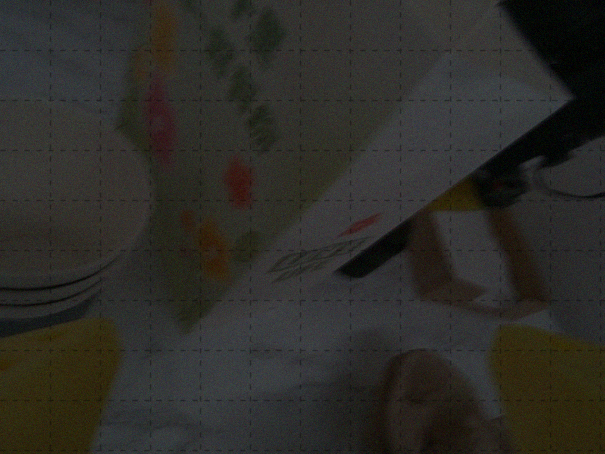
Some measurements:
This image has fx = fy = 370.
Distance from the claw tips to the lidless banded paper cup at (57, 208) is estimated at 188 mm.
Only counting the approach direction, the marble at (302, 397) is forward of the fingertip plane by 132 mm.
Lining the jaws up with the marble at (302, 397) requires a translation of 2 mm to the left and 208 mm down.
